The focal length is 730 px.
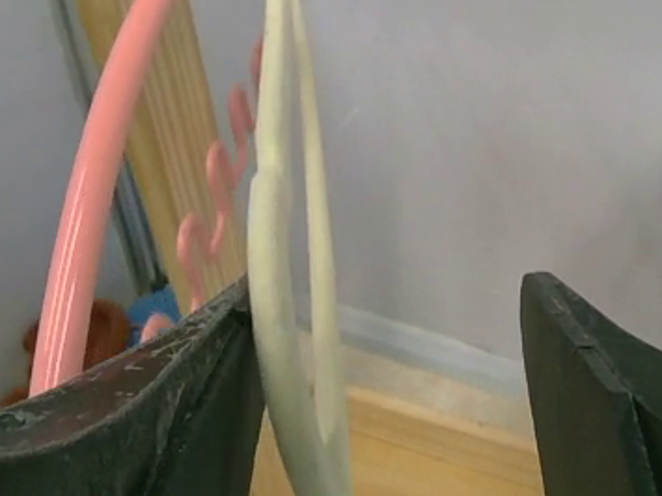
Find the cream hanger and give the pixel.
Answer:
[288, 291]

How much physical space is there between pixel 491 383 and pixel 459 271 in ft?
0.402

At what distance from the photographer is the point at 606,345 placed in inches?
3.86

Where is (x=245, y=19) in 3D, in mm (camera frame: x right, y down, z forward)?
(-75, -202, 645)

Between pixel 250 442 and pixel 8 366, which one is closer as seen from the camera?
pixel 250 442

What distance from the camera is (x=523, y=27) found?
519 mm

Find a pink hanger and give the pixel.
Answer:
[101, 217]

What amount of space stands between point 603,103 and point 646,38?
0.200ft

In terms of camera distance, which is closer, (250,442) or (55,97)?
(250,442)

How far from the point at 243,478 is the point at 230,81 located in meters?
0.604

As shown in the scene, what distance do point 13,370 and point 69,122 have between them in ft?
0.797

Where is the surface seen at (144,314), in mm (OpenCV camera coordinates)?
(-187, 65, 775)

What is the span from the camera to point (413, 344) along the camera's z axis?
771 millimetres

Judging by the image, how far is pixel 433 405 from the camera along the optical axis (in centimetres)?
71.4

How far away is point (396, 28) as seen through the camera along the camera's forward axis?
0.572m

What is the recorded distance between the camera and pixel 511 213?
0.629 m

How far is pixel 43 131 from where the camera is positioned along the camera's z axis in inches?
27.54

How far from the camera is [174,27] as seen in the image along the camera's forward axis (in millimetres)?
304

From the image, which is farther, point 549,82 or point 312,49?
point 312,49
